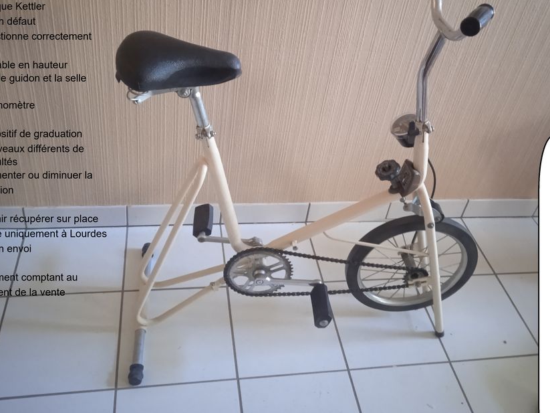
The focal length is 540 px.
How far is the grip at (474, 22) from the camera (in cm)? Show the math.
Endpoints: (491, 5), (462, 35)
Real size ≈ 6.6 cm
Size in pixels = √((491 − 462)² + (35 − 5)²) = 42 px
Distance = focal length × real size ÷ size in pixels = 540 × 6.6 ÷ 42 = 84.9 cm
